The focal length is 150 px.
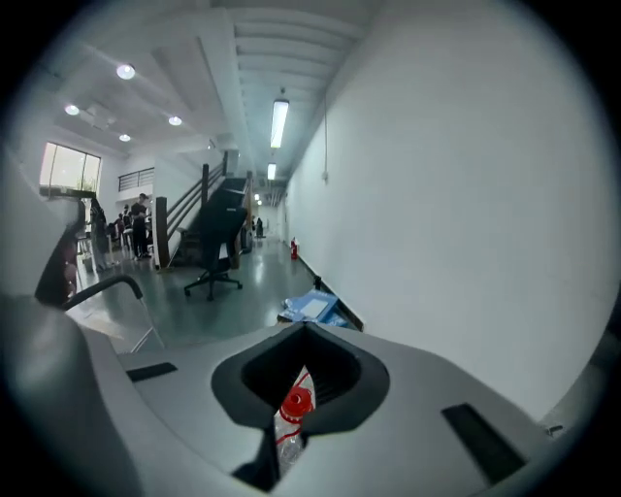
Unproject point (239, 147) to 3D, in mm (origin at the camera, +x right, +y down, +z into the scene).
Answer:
(-1355, -2040, 2372)

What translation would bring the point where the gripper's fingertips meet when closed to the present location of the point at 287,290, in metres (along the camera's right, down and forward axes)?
(-0.232, 0.401, 1.546)

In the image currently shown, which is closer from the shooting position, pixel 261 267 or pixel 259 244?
pixel 261 267

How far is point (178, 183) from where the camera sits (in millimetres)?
2295

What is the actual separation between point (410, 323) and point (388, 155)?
0.893m

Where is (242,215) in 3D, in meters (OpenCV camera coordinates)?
(-0.641, -0.341, 1.332)

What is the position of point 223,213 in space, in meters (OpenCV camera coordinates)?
(-0.743, -0.335, 1.166)

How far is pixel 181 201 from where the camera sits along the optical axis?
97.65 inches

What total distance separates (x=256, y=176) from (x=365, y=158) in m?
3.701

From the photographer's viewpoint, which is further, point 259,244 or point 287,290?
point 259,244

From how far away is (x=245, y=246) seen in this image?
3.417 meters

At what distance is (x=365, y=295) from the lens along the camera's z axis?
96.2 centimetres

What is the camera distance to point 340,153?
1.200m

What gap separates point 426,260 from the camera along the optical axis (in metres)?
0.531

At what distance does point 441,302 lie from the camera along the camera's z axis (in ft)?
1.478

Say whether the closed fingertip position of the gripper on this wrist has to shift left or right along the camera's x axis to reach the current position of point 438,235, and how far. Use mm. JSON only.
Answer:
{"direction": "right", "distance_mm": 525}

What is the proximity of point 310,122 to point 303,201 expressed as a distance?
1.403 metres

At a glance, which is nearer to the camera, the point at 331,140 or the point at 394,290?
the point at 394,290

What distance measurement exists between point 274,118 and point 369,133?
150.1 centimetres

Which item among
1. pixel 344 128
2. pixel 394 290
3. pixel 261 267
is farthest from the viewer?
pixel 261 267

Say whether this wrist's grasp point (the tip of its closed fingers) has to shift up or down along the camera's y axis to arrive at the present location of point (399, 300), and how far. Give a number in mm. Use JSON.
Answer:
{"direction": "down", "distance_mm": 203}

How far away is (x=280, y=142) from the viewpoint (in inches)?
84.46

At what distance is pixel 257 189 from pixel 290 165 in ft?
3.885

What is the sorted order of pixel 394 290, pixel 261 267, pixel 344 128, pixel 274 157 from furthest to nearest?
pixel 274 157 > pixel 261 267 > pixel 344 128 > pixel 394 290

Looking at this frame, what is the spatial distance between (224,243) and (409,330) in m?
1.606

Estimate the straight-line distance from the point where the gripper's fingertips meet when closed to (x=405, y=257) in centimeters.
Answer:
72.2

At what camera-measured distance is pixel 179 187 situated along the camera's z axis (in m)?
2.349
